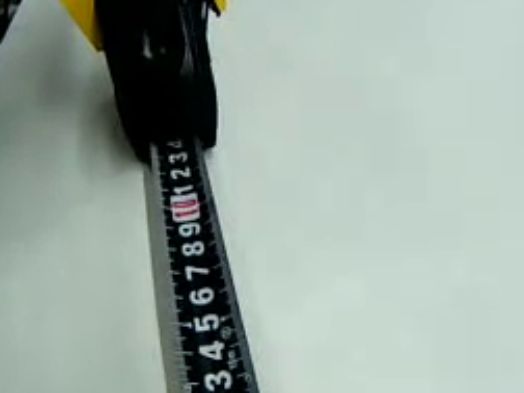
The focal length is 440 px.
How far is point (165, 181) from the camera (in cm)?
17.6
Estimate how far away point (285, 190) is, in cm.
18.8
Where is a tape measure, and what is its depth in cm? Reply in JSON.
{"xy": [217, 389], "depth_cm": 12.1}
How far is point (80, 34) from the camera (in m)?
0.301
